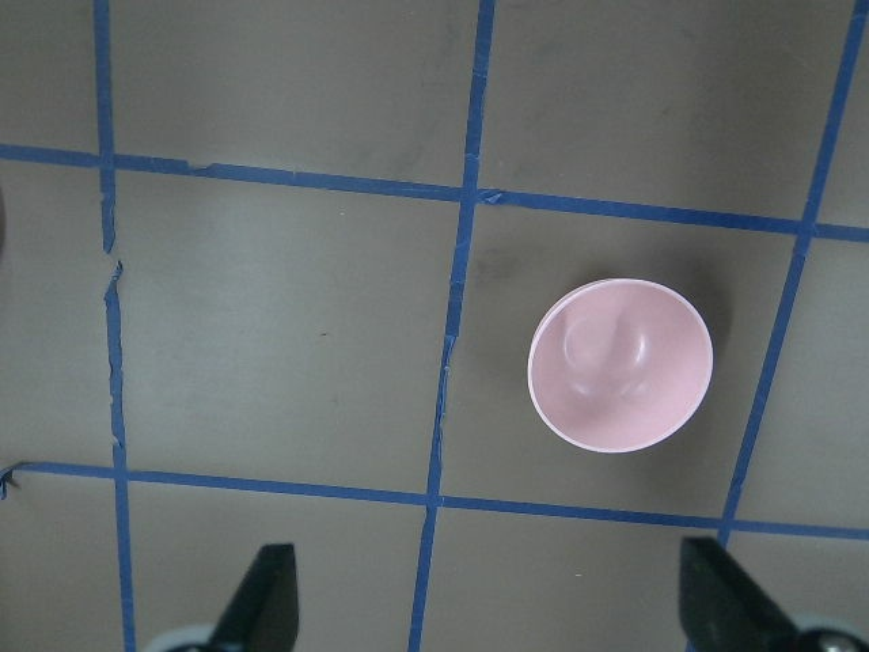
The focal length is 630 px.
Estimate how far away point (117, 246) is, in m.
0.44
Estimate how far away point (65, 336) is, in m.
0.46
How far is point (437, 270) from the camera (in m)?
0.44
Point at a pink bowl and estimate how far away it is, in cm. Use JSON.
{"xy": [619, 359], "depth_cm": 45.6}
